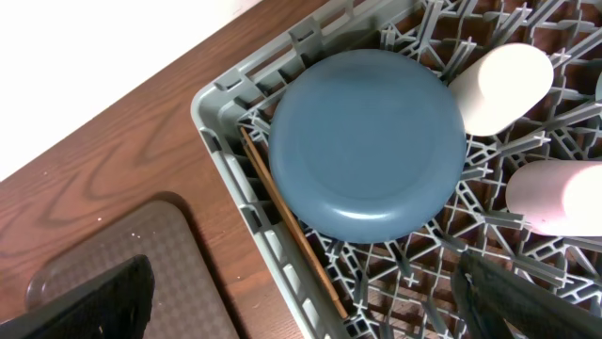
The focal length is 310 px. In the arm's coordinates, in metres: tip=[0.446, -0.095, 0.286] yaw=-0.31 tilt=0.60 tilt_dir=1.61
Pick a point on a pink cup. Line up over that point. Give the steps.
Pink cup: pixel (555, 186)
Going straight down, the gripper lands at: (346, 232)
Offset right in the image: about 0.172 m
Offset up in the image: about 0.041 m
Image right, in the arm's axes = (cos(yaw), sin(yaw)) = (cos(-0.31), sin(-0.31)) = (0.952, -0.305)
Image up, in the arm's axes = (-sin(yaw), cos(yaw)) = (0.305, 0.952)
Move = offset right * image right + offset up * image up = 0.172 * (0.952, -0.305) + 0.041 * (0.305, 0.952) = (0.176, -0.013) m
Target = tip + move = (0.446, -0.095) + (0.176, -0.013) = (0.622, -0.108) m
Length of the move = sqrt(0.176^2 + (-0.013)^2) = 0.176 m
Lined up before moving (within 0.02 m)? 0.176 >= 0.02, so no
